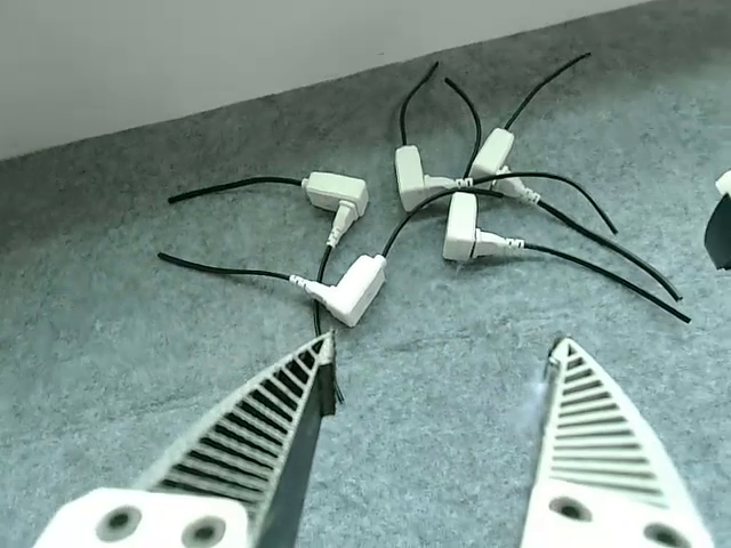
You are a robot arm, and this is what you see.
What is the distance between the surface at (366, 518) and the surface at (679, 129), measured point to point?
Roughly 16 inches
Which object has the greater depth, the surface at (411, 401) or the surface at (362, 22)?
The surface at (362, 22)
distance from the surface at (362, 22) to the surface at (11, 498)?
Roughly 19 inches
